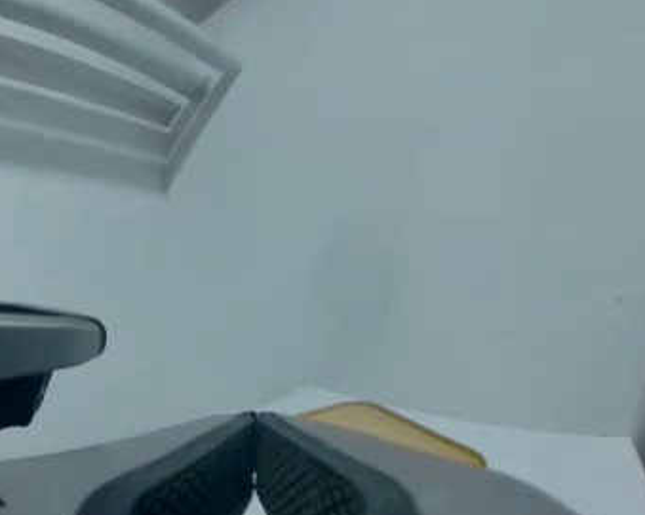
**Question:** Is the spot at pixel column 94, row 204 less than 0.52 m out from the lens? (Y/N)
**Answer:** N

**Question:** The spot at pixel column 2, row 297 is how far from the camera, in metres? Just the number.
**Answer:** 0.575

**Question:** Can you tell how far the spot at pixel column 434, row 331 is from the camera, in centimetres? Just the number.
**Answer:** 70.1

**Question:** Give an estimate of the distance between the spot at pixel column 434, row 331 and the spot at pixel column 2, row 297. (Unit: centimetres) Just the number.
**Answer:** 131.7

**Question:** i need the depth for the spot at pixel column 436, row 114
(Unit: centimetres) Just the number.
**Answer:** 71.4

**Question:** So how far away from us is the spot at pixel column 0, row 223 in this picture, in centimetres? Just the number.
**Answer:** 58.7

